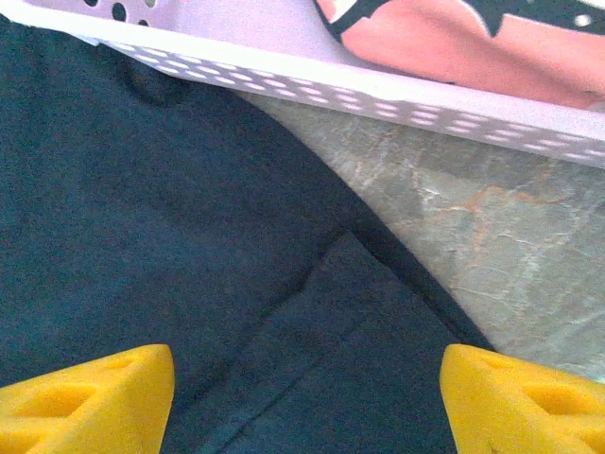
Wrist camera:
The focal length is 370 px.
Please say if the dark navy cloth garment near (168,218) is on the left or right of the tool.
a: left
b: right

a: left

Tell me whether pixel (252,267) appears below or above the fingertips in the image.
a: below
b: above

b: above

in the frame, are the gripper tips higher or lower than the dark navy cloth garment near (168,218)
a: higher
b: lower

b: lower

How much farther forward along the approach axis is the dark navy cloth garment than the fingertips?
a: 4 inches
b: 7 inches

a: 4 inches

